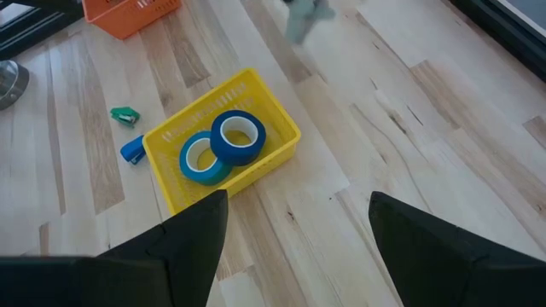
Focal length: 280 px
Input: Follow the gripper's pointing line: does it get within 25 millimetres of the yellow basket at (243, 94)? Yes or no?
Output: No
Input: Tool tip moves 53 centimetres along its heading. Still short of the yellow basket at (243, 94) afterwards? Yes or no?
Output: No
